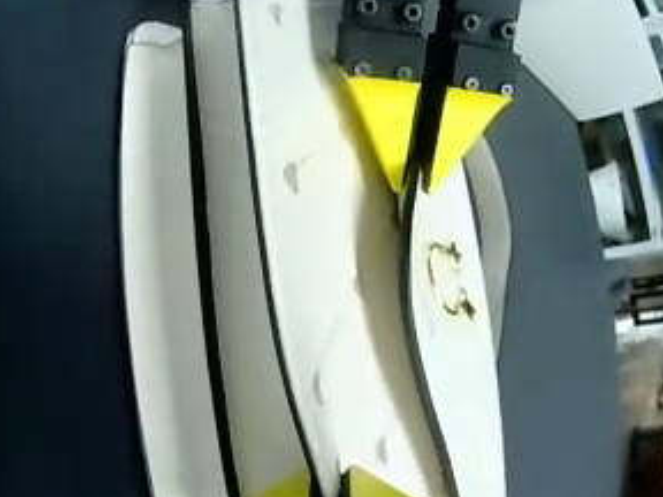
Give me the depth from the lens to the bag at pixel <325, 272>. 12.0 centimeters
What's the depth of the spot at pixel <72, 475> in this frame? 10.5 centimeters
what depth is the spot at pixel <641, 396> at 306.8 centimeters
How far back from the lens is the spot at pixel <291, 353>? 10.2 centimeters
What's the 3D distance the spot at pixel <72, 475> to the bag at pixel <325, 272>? 8.7 centimeters
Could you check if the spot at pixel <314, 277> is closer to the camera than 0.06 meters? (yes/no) No
